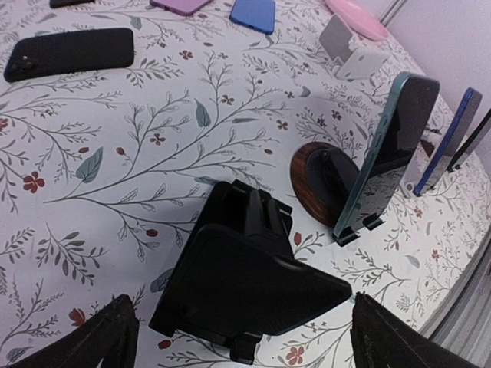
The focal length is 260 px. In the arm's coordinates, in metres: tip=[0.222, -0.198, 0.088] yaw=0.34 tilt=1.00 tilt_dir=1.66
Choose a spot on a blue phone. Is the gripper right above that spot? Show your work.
Blue phone: at (413, 93)
Where the gripper would land: (223, 312)
Offset right in the image ≈ 0.099 m
Offset up in the image ≈ 0.117 m
Image right, in the arm's axes = (cos(yaw), sin(yaw)) = (cos(0.34), sin(0.34)) = (0.943, 0.333)
Image up, in the arm's axes = (-sin(yaw), cos(yaw)) = (-0.333, 0.943)
Move = offset right × image right + offset up × image up = 0.099 × (0.943, 0.333) + 0.117 × (-0.333, 0.943) = (0.054, 0.143) m
New position = tip + move = (0.222, -0.198) + (0.054, 0.143) = (0.276, -0.055) m
Distance to move = √(0.054² + 0.143²) = 0.153 m
Lined up (within 0.02 m)? 0.153 ≥ 0.02, so no
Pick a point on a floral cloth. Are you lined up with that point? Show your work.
Floral cloth: at (113, 155)
Where the gripper would land: (223, 312)
Offset right in the image ≈ -0.079 m
Offset up in the image ≈ 0.110 m
Image right, in the arm's axes = (cos(yaw), sin(yaw)) = (cos(0.34), sin(0.34)) = (0.943, 0.333)
Image up, in the arm's axes = (-sin(yaw), cos(yaw)) = (-0.333, 0.943)
Move = offset right × image right + offset up × image up = -0.079 × (0.943, 0.333) + 0.110 × (-0.333, 0.943) = (-0.111, 0.077) m
New position = tip + move = (0.222, -0.198) + (-0.111, 0.077) = (0.111, -0.121) m
Distance to move = √((-0.111)² + 0.077²) = 0.135 m
Lined up (within 0.02 m)? 0.135 ≥ 0.02, so no
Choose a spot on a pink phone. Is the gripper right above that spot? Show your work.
Pink phone: at (186, 9)
Where the gripper would land: (223, 312)
Offset right in the image ≈ -0.058 m
Offset up in the image ≈ 0.357 m
Image right, in the arm's axes = (cos(yaw), sin(yaw)) = (cos(0.34), sin(0.34)) = (0.943, 0.333)
Image up, in the arm's axes = (-sin(yaw), cos(yaw)) = (-0.333, 0.943)
Move = offset right × image right + offset up × image up = -0.058 × (0.943, 0.333) + 0.357 × (-0.333, 0.943) = (-0.174, 0.317) m
New position = tip + move = (0.222, -0.198) + (-0.174, 0.317) = (0.048, 0.119) m
Distance to move = √((-0.174)² + 0.317²) = 0.362 m
Lined up (within 0.02 m)? 0.362 ≥ 0.02, so no
